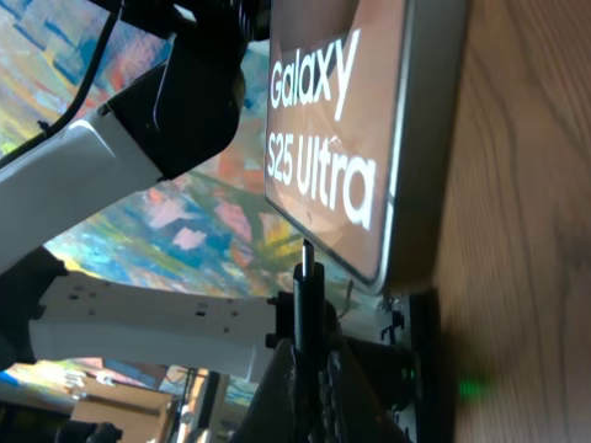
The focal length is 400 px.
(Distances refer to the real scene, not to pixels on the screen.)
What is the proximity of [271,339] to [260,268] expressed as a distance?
1.08m

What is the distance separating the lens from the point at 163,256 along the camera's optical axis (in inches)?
57.13

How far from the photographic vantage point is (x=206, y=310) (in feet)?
1.15

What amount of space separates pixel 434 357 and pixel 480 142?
0.779 ft

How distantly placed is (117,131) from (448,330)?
342 mm

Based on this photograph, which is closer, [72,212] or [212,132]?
[212,132]

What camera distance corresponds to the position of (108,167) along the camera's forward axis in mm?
245

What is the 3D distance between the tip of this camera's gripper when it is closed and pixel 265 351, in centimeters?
25.3

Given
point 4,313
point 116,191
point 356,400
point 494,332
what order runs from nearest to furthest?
1. point 356,400
2. point 116,191
3. point 4,313
4. point 494,332

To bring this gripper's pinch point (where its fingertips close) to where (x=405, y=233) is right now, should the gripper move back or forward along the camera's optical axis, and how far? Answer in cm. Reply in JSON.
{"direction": "back", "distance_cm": 4.6}

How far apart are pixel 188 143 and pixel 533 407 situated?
0.970ft

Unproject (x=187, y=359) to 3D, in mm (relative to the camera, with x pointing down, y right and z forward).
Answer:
(116, -90, 334)

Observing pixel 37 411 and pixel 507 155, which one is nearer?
pixel 507 155

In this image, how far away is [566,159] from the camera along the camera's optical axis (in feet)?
1.05

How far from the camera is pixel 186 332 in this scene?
1.080 feet

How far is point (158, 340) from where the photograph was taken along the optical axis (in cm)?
32.5

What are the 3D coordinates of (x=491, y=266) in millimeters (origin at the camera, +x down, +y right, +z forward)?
(41, 181, 364)

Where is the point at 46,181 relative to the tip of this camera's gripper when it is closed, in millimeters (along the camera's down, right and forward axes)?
(-60, -157, 156)

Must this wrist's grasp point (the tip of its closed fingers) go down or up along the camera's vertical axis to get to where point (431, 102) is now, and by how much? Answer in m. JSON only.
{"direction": "up", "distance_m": 0.048}

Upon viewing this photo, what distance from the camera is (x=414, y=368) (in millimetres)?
385

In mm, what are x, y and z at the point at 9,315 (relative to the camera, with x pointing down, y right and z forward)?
(70, -213, 297)

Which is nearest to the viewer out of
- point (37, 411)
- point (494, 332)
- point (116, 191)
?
point (116, 191)

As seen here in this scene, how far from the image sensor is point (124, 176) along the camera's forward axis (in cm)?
24.9

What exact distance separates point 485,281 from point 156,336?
293 mm

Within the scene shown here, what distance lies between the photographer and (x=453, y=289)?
15.99 inches

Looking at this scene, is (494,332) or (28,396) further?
(28,396)

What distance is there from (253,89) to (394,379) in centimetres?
65.6
